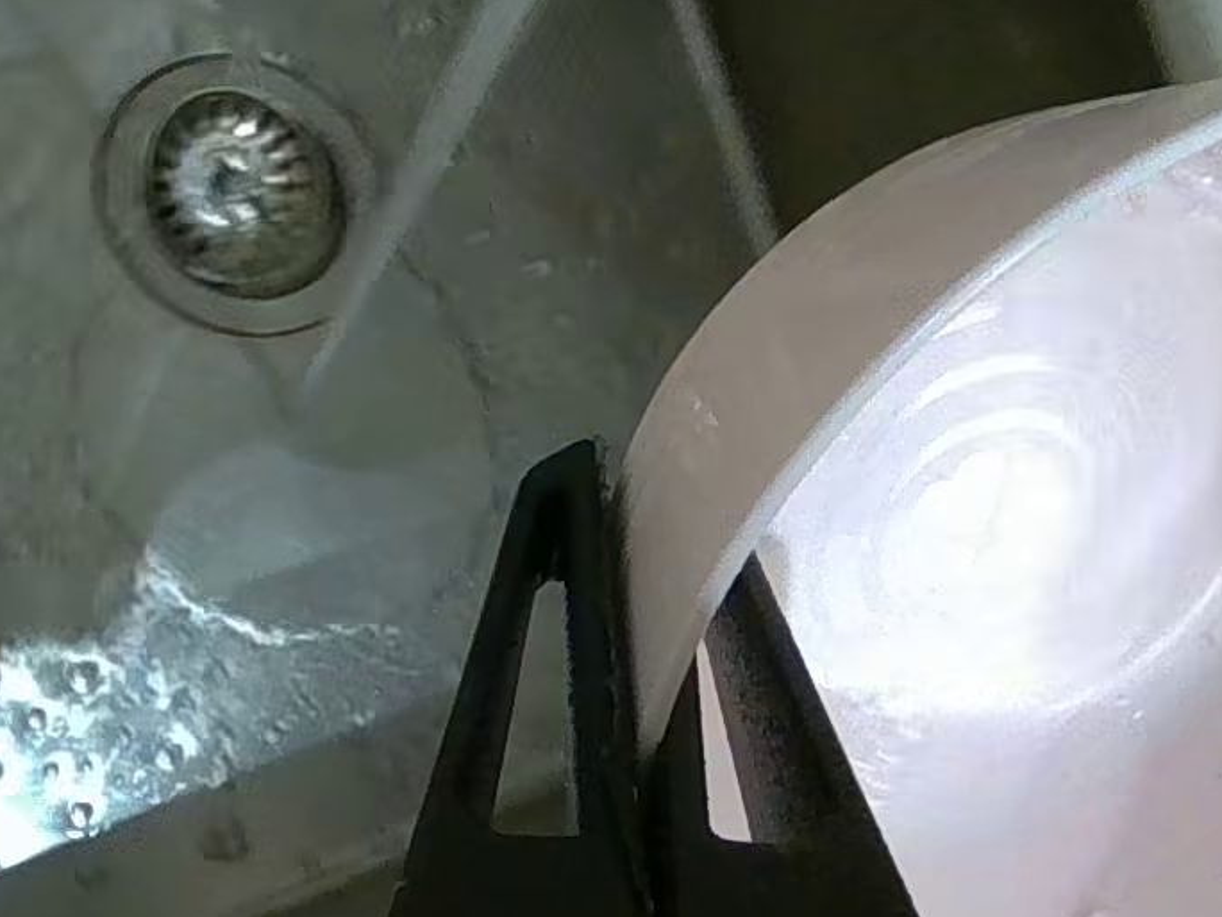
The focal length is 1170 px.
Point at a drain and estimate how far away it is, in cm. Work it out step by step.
Location: (231, 168)
Edge pixels: (100, 150), (344, 232)
Size in pixels = sqrt((344 - 100)^2 + (232 - 150)^2) = 257 px
Actual size: about 10.0 cm
Distance = focal length * actual size / size in pixels = 1170 * 10.0 / 257 = 45.5 cm
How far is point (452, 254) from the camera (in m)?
0.50
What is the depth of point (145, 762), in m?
0.43
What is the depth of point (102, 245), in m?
0.45
